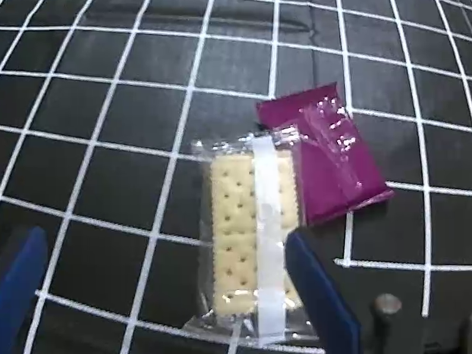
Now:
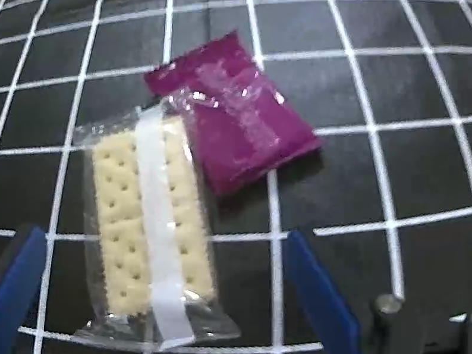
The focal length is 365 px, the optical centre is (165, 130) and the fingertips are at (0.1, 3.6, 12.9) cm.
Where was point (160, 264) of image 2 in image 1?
[266, 275]
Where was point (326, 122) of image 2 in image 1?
[394, 177]
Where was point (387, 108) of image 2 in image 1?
[439, 174]
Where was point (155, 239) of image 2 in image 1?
[264, 254]
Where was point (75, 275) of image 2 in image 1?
[179, 274]
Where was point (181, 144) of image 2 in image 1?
[291, 176]
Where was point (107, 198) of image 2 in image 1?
[223, 212]
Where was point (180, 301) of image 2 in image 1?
[281, 308]
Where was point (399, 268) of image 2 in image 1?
[427, 301]
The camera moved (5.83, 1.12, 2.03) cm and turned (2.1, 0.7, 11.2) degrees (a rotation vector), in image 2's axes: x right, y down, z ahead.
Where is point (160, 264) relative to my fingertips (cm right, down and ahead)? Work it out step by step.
In image 1: (266, 275)
Lens distortion: too large to triangulate
Estimated depth ≈ 13.0 cm
Right of the camera ≈ -0.2 cm
Down from the camera ≈ 5.0 cm
Offset = (right, down, depth) − fingertips = (-0.2, 5.0, 13.0) − (0.1, 3.6, 12.9) = (-0.3, 1.4, 0.1) cm
Would the fingertips close on that exact spot? maybe
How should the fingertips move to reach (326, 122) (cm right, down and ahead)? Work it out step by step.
In image 1: (394, 177)
Lens distortion: too large to triangulate
Estimated depth ≈ 16.3 cm
Right of the camera ≈ 7.7 cm
Down from the camera ≈ -0.4 cm
Offset = (right, down, depth) − fingertips = (7.7, -0.4, 16.3) − (0.1, 3.6, 12.9) = (7.6, -4.0, 3.4) cm
Would the fingertips close on that exact spot? no
